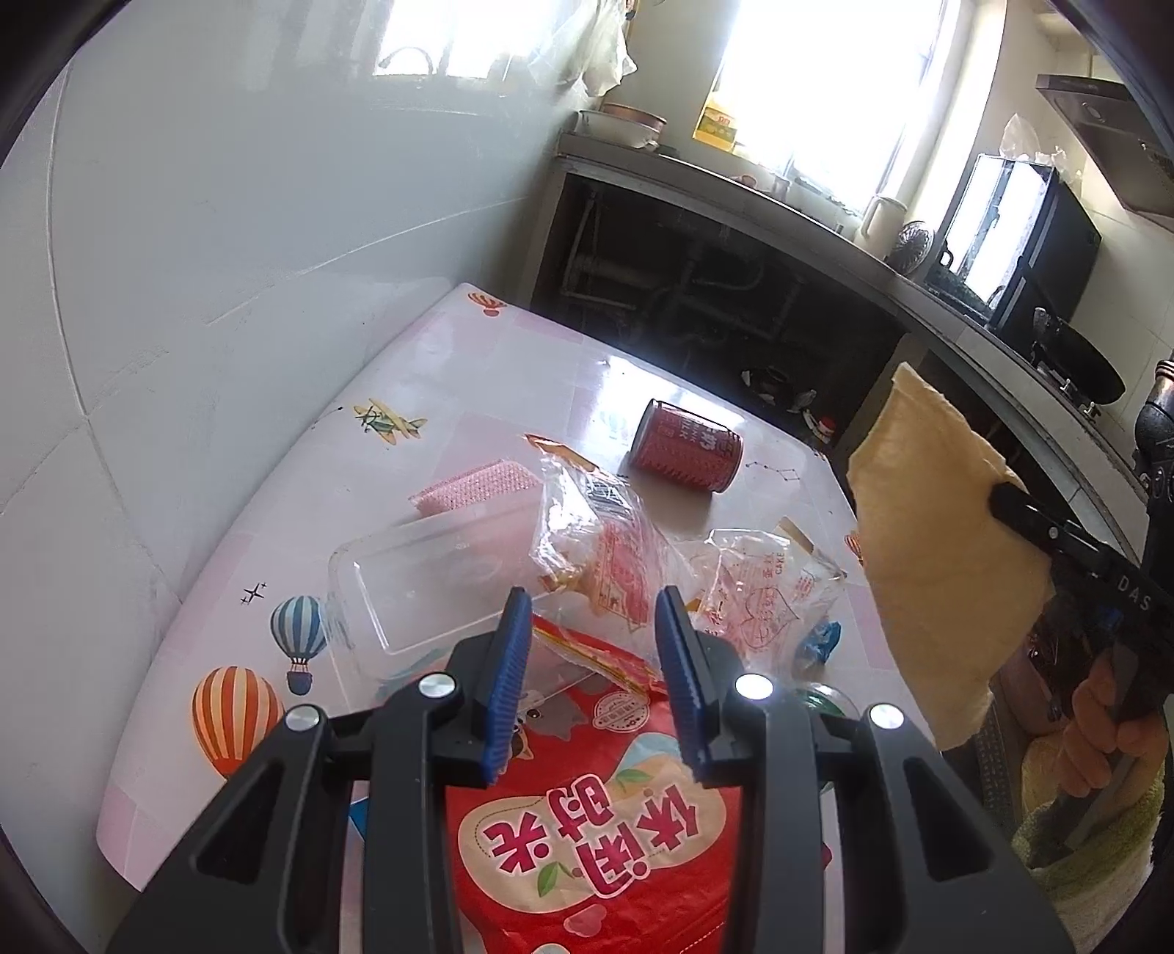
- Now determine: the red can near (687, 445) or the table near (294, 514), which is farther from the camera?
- the red can
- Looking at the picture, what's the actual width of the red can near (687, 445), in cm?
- approximately 6.4 centimeters
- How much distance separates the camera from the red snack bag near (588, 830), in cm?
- approximately 13.8 centimeters
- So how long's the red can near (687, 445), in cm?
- approximately 9.6 centimeters
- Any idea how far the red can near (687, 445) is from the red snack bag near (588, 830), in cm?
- approximately 30.8 centimeters
